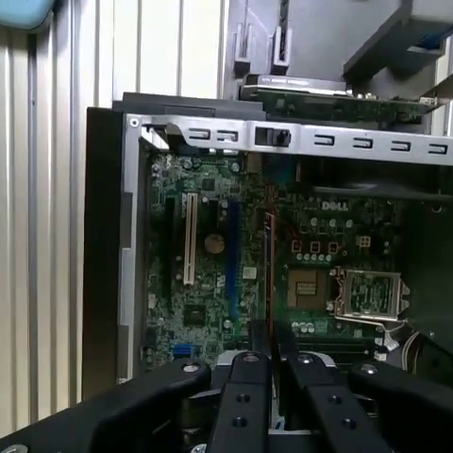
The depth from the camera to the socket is 15 inches.
